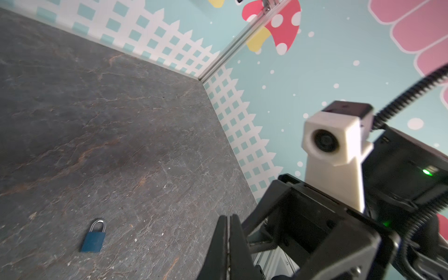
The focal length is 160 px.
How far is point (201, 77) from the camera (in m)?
0.802
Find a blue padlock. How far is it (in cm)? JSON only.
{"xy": [92, 244], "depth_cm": 23.7}
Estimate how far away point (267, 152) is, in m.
0.675
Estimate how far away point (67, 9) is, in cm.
37.2
